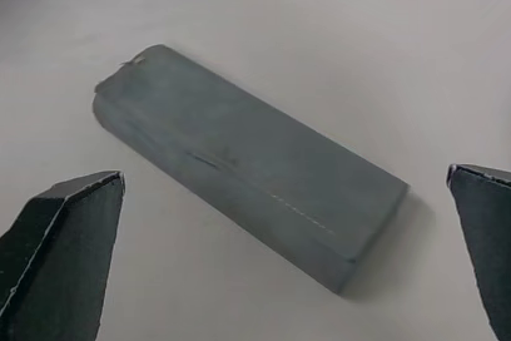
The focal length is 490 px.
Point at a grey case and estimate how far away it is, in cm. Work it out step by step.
Position in the image: (298, 189)
Endpoints: (209, 202), (274, 108)
Apparent size = sqrt((274 - 209)^2 + (202 - 108)^2) = 114 px
Actual size: about 5.5 cm
Distance = focal length * actual size / apparent size = 490 * 5.5 / 114 = 23.6 cm
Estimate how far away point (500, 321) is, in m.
0.08
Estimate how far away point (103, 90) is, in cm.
25.6
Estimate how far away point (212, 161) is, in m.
0.23
